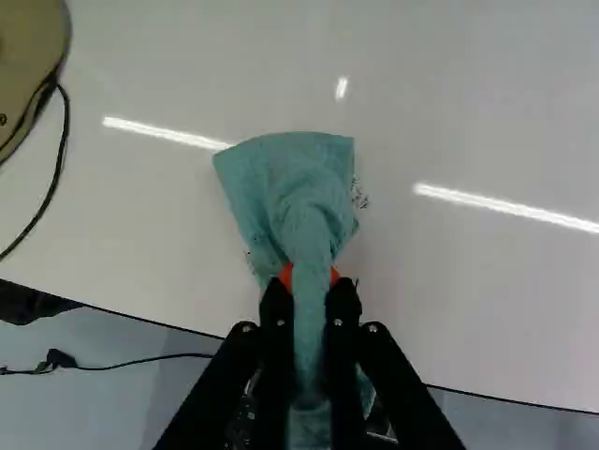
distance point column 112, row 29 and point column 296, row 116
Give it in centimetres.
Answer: 25.8
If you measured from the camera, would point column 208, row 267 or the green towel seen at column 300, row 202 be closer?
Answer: green towel seen at column 300, row 202
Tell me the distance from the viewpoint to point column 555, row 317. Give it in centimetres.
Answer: 19.3
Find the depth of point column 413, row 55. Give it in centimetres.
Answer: 23.7
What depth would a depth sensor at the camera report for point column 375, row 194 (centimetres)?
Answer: 21.6
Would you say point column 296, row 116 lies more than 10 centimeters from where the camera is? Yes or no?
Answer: yes
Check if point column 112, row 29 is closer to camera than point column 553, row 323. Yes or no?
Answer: no
